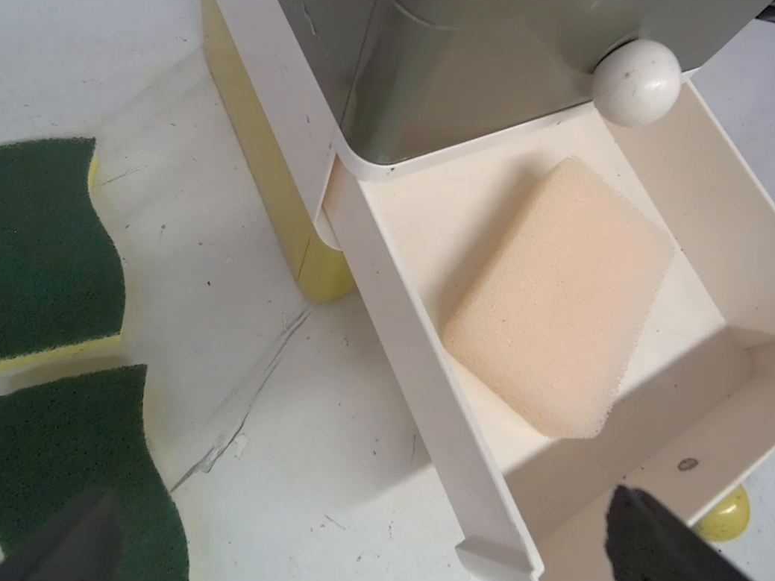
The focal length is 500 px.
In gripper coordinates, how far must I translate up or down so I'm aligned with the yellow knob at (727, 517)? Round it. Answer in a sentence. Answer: For the arm to point straight at the yellow knob at (727, 517), its up/down shift in the gripper frame is 10 cm down.
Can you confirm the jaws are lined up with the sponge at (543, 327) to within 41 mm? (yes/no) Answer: No.
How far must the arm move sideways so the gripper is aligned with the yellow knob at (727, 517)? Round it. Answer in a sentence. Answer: The sideways correction needed to align the end effector with the yellow knob at (727, 517) is 14 cm right.
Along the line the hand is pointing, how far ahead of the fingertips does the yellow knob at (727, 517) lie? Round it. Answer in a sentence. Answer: Ignoring sideways offset, the yellow knob at (727, 517) is ahead of the fingertips along the gripper's pointing direction by 7 cm.
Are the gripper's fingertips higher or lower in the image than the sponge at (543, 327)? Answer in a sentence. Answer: In the image, the gripper's fingertips appear lower than the sponge at (543, 327).
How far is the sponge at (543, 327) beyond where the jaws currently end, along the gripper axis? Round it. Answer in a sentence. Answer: The forward offset of the sponge at (543, 327) from the gripper's fingertips along the gripper's axis is 12 cm.
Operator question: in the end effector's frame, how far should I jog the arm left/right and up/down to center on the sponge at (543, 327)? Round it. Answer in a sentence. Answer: To center the sponge at (543, 327) on the tool axis, the gripper moves 8 cm right and 5 cm down.
